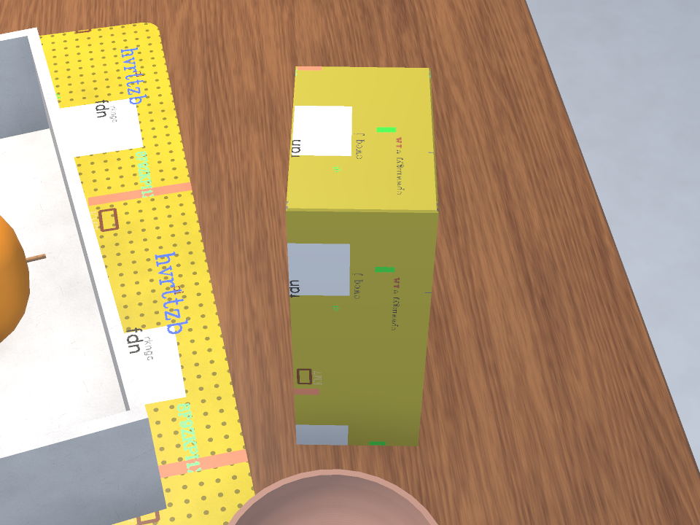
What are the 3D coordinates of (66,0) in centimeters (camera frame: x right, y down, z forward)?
(-20.6, -19.0, 84.6)

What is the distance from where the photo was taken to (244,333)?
63.5cm

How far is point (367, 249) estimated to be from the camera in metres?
0.480

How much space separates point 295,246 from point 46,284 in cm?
22.9

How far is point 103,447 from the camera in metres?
0.509

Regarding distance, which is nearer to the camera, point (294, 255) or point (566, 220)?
point (294, 255)

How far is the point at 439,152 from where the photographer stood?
2.415 ft

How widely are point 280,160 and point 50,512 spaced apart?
0.930 feet

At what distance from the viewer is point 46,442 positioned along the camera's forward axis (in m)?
0.496

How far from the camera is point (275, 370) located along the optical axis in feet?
2.026

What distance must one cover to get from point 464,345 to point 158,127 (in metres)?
0.256

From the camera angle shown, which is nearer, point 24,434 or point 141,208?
point 24,434

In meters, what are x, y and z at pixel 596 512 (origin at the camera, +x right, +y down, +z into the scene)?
(0.119, 0.121, 0.561)

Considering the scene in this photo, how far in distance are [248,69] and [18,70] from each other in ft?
0.519

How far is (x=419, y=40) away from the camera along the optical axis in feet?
2.677

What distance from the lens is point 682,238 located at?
1.643m

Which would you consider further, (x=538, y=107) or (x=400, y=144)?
(x=538, y=107)

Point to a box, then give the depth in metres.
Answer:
[361, 251], 0.481 metres
